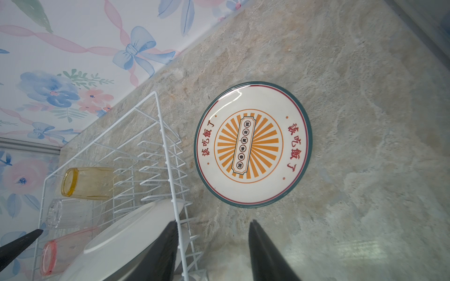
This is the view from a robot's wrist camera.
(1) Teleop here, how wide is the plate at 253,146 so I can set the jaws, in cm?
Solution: 19.5 cm
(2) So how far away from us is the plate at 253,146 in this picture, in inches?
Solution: 10.6 in
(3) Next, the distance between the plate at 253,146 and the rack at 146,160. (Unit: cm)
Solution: 29.5 cm
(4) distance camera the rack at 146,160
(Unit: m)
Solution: 0.423 m
